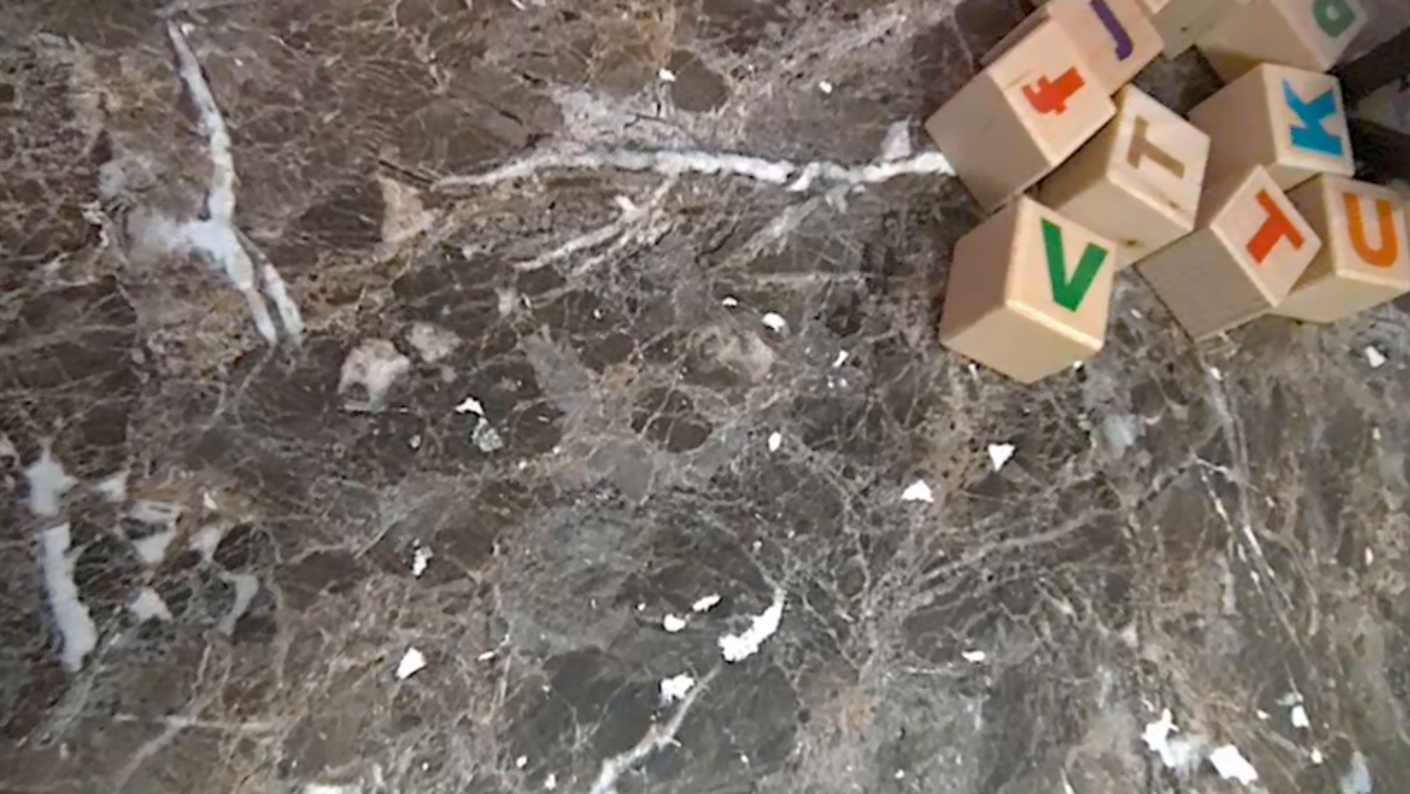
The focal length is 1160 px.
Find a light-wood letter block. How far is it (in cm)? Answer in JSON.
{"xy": [1029, 294], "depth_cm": 28.2}
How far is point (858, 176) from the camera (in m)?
0.310
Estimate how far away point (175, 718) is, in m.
0.224
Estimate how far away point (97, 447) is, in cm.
23.0
